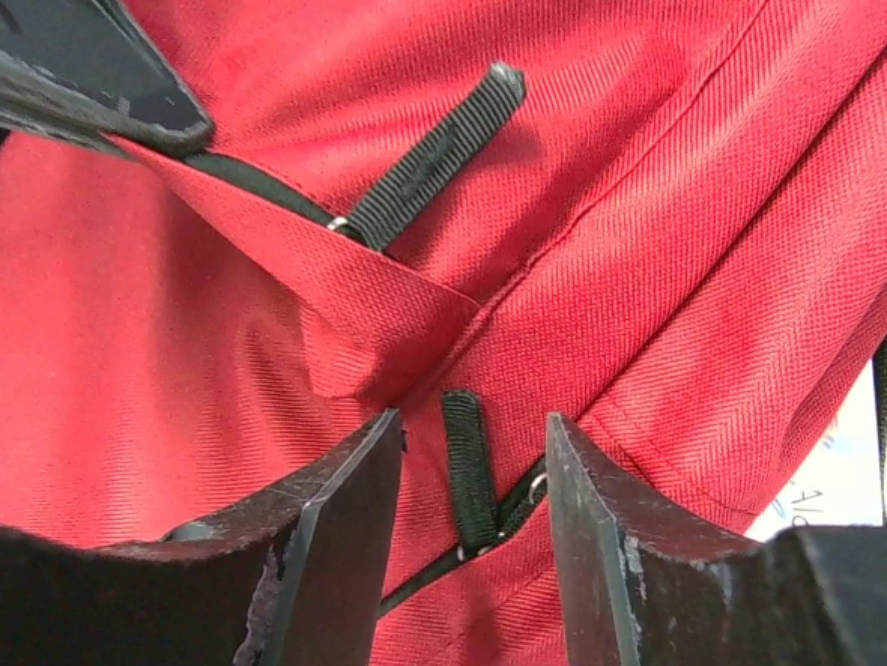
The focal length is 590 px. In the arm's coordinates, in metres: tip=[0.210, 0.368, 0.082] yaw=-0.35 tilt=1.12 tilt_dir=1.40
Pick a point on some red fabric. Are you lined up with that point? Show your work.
Red fabric: at (677, 256)
Where the gripper would land if it went straight down: (475, 429)
Offset right in the picture ≈ 0.052 m
Offset up in the picture ≈ 0.039 m
Picture right, in the arm's axes = (cos(yaw), sin(yaw)) = (cos(-0.35), sin(-0.35)) = (0.939, -0.343)
Picture up, in the arm's axes = (-sin(yaw), cos(yaw)) = (0.343, 0.939)
Move = offset right × picture right + offset up × picture up = 0.052 × (0.939, -0.343) + 0.039 × (0.343, 0.939) = (0.062, 0.019) m
New position = tip + move = (0.210, 0.368) + (0.062, 0.019) = (0.272, 0.387) m
Distance to move = √(0.062² + 0.019²) = 0.065 m
Lined up (within 0.02 m)? 0.065 ≥ 0.02, so no
